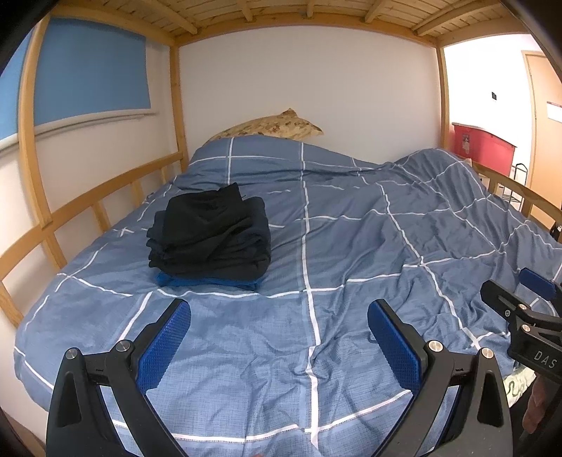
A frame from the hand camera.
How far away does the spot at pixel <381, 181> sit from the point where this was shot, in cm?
87.8 cm
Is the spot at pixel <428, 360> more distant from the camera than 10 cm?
nope
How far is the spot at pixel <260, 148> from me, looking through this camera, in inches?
35.9 in
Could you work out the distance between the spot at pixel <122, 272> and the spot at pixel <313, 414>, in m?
0.523 m
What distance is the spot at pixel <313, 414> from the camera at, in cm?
19.1 cm
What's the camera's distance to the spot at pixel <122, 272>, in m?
0.445 m
